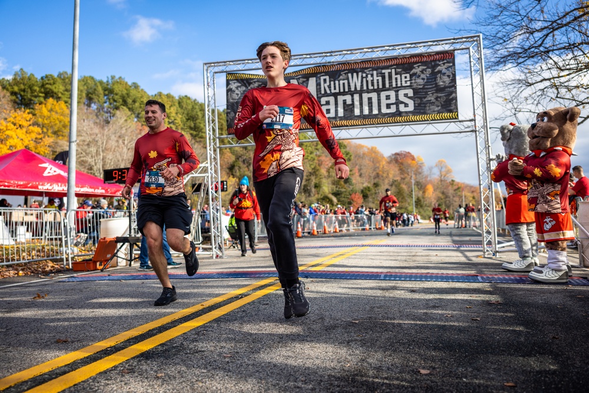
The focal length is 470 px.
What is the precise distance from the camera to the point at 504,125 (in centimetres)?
779

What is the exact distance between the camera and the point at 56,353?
2586mm

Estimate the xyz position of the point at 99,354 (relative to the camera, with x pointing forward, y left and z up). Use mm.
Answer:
(2527, 1052, -851)

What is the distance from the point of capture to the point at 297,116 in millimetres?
3760

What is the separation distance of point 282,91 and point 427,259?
573 cm

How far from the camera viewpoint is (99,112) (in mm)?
51344

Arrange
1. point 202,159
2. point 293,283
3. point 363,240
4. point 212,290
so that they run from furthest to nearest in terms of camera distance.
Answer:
point 202,159 → point 363,240 → point 212,290 → point 293,283

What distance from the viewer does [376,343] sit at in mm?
2652

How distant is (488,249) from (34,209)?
970 cm

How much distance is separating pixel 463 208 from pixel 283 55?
3454 centimetres

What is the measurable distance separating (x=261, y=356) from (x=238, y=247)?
1385cm

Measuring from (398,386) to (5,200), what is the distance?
1836 centimetres

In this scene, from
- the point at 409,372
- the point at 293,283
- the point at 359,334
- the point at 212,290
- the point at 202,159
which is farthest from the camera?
the point at 202,159

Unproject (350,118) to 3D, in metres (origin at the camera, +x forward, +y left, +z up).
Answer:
(12.08, -1.43, 2.00)

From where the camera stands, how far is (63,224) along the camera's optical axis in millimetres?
10023

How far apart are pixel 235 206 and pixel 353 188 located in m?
60.8

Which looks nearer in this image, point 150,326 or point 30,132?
point 150,326

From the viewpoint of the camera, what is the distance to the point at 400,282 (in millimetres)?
5305

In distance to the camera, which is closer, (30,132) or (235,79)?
(235,79)

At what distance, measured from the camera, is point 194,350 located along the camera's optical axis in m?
2.54

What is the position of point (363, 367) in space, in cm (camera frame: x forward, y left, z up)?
(223, -33, -81)

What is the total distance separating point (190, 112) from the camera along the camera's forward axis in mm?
66500

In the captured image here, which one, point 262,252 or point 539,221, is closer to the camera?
point 539,221
